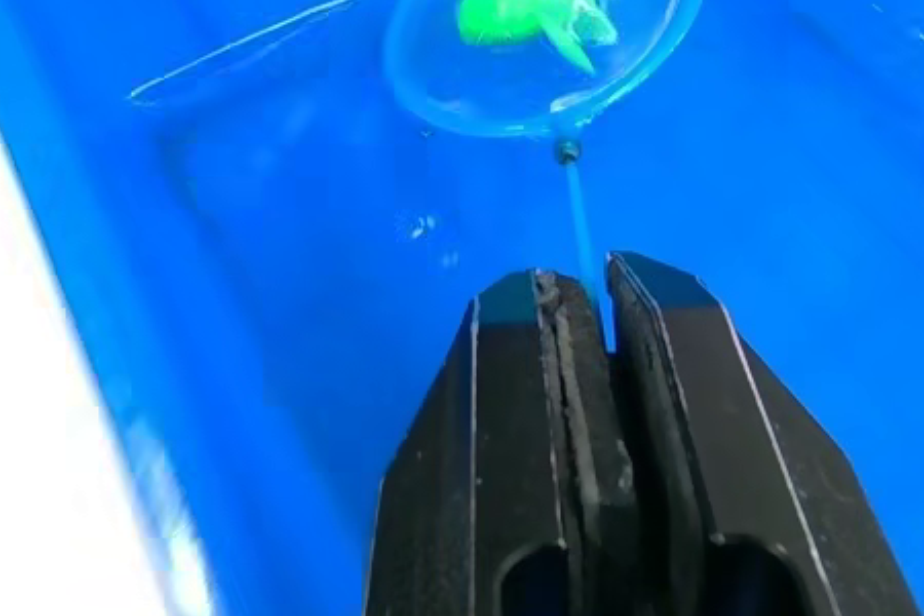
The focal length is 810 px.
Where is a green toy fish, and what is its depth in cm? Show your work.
Location: (510, 7)
Edges: (461, 32), (606, 15)
Span in pixels = √((606 − 461)² + (32 − 15)²) = 146 px
Real span ≈ 3.2 cm
Distance = focal length × real span ÷ span in pixels = 810 × 3.2 ÷ 146 = 17.8 cm
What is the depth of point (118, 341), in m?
0.12
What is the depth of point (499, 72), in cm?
17.2
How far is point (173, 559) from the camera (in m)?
0.10
